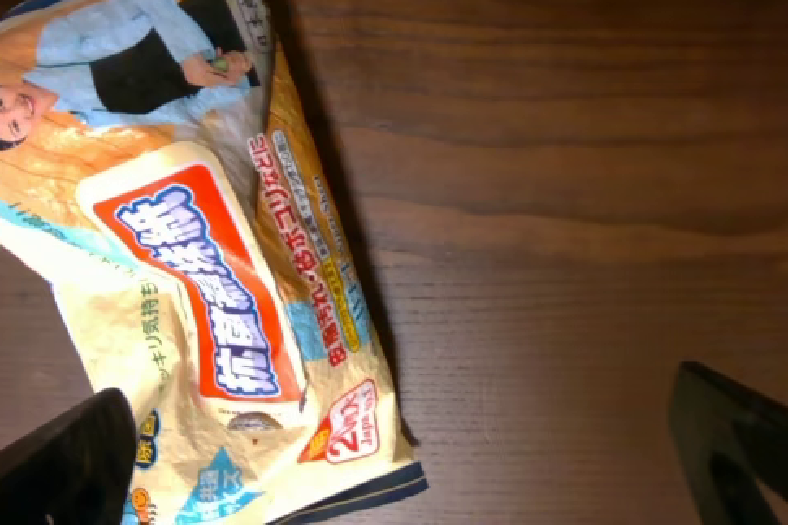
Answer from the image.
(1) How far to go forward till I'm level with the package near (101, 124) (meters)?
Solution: 0.071
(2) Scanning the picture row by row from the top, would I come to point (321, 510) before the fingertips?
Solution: no
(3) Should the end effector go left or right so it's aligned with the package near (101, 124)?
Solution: left
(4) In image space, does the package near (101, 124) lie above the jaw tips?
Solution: yes
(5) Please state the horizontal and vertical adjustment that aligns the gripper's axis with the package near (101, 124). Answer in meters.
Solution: left by 0.079 / up by 0.038
